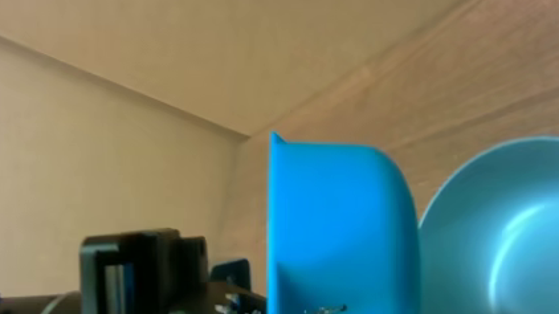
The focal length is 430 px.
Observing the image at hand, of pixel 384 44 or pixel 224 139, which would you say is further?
pixel 224 139

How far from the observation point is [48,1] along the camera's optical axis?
651 mm

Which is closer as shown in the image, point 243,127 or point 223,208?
point 243,127

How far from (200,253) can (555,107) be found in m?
0.335

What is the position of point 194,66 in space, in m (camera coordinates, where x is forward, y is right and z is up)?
(0.742, -0.145, 0.152)

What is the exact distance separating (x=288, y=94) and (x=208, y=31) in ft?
0.621

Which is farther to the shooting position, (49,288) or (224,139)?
(224,139)

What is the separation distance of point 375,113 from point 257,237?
344 millimetres

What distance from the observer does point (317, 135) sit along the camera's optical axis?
725 mm

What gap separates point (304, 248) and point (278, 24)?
0.552 m

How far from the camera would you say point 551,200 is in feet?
0.948

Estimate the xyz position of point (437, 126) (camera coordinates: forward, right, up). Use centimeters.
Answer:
(48.2, 17.8, 3.4)

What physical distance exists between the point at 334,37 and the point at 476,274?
1.310 feet

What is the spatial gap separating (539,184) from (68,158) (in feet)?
2.602

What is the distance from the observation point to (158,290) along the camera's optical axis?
148mm

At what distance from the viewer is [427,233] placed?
315 mm

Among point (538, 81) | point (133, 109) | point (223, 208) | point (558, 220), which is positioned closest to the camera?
point (558, 220)

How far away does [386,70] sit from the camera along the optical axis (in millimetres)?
609

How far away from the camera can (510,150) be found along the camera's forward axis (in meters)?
0.274

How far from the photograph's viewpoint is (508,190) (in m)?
0.298

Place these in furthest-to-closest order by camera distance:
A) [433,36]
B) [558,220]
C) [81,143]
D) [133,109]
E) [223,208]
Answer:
[223,208]
[133,109]
[81,143]
[433,36]
[558,220]

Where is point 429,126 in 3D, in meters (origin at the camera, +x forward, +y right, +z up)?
(0.493, 0.173, 0.035)

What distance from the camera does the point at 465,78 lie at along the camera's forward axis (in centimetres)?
46.8
